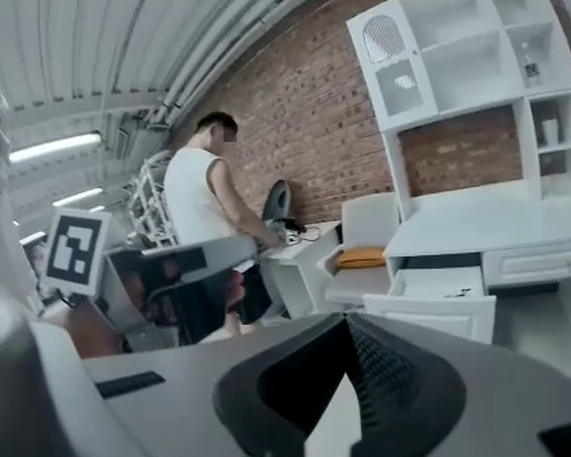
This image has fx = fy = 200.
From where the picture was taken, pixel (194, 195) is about 95.4 cm away.
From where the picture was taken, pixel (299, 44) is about 128.6 cm away.
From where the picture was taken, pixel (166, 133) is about 296.2 cm away.
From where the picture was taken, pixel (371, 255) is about 123.3 cm away.
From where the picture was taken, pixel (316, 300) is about 131.3 cm away.
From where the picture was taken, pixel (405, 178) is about 106.5 cm away.
